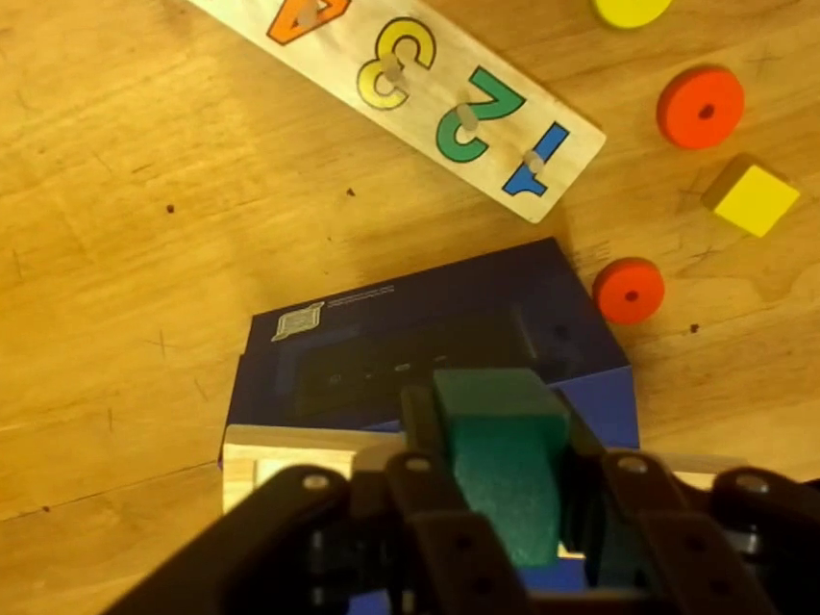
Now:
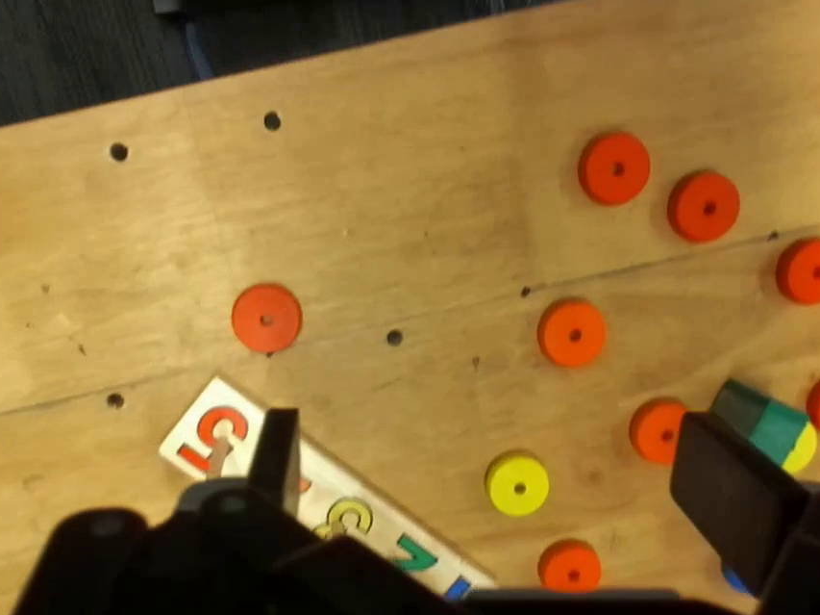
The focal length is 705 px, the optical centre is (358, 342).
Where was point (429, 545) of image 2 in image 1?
[512, 80]
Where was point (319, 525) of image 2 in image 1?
[365, 65]
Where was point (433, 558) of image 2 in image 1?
[518, 99]
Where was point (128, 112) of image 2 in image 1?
out of view
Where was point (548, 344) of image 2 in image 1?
out of view
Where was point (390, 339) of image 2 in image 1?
out of view
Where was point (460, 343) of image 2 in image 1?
out of view
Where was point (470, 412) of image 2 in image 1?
out of view
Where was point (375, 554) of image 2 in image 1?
on the gripper
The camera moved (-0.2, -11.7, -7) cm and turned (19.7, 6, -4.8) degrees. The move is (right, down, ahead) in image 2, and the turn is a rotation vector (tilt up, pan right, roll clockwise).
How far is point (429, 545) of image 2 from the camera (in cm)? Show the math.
Same point in image 1: (512, 80)
Lens distortion: small
With the camera's turn undone = (512, 80) rotated by (-19.7, -6, 4.8) degrees = (439, 345)
Shift in y = 345 - 545 = -200 px
Pixels from centre = 345 - 342 = 3 px
Depth = (focal length * move down - pixels from centre * move ahead) / shift = (705 * (-11.7) - 3 * (-7)) / (-200) = (-8248.5 - (-21)) / (-200) = -8227.5 / (-200) = 41.1 cm
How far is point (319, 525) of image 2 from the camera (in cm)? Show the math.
Same point in image 1: (365, 65)
Lens distortion: small
With the camera's turn undone = (365, 65) rotated by (-19.7, -6, 4.8) degrees = (304, 318)
Shift in y = 318 - 525 = -207 px
Pixels from centre = 318 - 342 = -24 px
Depth = (focal length * move down - pixels from centre * move ahead) / shift = (705 * (-11.7) - (-24) * (-7)) / (-207) = (-8248.5 - 168) / (-207) = -8416.5 / (-207) = 40.7 cm
